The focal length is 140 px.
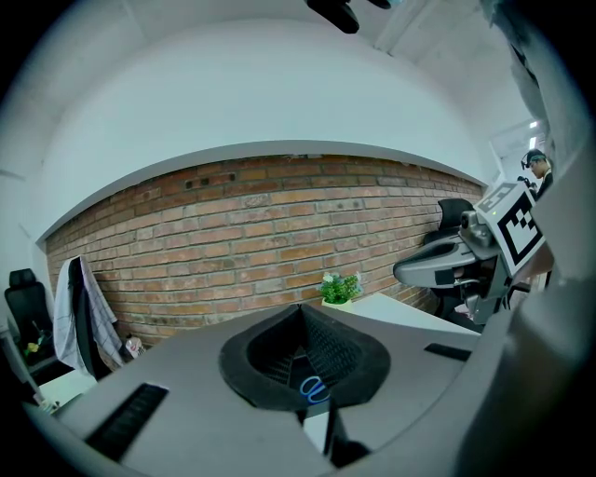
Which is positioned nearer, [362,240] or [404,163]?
[362,240]

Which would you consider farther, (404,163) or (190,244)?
(404,163)

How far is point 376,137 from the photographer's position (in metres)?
0.513

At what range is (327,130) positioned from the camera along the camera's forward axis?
1.534ft

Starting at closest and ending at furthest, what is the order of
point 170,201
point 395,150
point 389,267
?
point 170,201 → point 395,150 → point 389,267

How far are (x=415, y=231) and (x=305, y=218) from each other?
709mm

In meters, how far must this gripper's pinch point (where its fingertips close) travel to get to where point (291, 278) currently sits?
0.485

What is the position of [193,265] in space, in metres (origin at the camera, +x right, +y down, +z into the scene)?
(-0.445, 0.118, 0.507)

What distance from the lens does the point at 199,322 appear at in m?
0.503

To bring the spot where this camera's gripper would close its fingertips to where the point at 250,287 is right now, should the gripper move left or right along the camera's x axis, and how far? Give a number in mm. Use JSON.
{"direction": "left", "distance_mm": 210}

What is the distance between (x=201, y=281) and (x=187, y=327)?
261 millimetres

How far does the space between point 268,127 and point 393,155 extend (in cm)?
61.9

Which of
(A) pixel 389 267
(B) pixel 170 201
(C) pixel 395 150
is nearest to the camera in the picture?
(B) pixel 170 201

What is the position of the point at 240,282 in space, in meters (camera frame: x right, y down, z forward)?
(-0.239, 0.189, 0.541)

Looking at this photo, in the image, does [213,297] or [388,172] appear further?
[388,172]

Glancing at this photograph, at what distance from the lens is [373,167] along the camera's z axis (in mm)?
674

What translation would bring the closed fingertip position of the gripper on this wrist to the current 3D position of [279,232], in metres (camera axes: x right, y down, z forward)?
(-0.086, -0.073, 0.466)

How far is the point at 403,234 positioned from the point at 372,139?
539 mm

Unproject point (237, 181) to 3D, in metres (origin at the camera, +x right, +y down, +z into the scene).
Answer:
(-0.262, -0.238, 0.547)

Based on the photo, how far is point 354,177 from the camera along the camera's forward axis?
64.8cm

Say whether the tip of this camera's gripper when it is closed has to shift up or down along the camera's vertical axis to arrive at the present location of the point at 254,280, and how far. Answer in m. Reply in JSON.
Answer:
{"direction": "down", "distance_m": 0.127}

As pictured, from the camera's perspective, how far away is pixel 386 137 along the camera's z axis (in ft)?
1.725

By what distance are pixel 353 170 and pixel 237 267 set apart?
2.319 ft

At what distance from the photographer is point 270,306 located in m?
0.560

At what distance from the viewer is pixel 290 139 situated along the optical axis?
44.2cm

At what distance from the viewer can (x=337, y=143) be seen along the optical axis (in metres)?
0.488

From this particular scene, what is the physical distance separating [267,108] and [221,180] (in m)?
0.348
